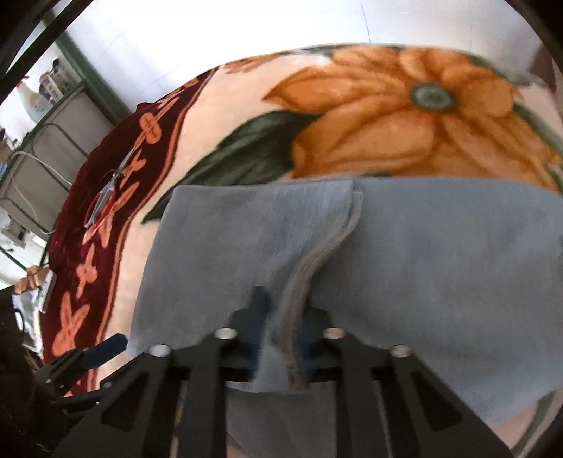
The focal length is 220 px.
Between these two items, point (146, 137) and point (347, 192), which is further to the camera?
point (146, 137)

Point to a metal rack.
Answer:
(38,148)

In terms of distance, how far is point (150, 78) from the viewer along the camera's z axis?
476mm

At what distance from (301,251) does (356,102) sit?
0.781 ft

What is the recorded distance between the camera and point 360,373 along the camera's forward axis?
0.190ft

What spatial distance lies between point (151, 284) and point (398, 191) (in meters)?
0.212

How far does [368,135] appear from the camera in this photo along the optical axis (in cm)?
21.2

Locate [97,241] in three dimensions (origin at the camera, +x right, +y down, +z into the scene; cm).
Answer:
(-33.2, 0.9, 28.4)

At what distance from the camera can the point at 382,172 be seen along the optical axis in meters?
0.174

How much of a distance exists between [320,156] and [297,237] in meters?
0.114

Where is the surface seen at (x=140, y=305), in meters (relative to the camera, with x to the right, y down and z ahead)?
(-0.124, 0.060, 0.154)

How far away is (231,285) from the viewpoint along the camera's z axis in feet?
0.459

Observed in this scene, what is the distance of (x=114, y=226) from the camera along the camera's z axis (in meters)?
0.281

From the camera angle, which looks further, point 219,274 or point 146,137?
point 146,137

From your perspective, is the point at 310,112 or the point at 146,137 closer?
the point at 310,112

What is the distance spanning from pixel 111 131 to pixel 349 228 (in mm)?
739

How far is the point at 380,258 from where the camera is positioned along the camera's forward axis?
0.407ft

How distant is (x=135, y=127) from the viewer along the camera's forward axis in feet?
1.397
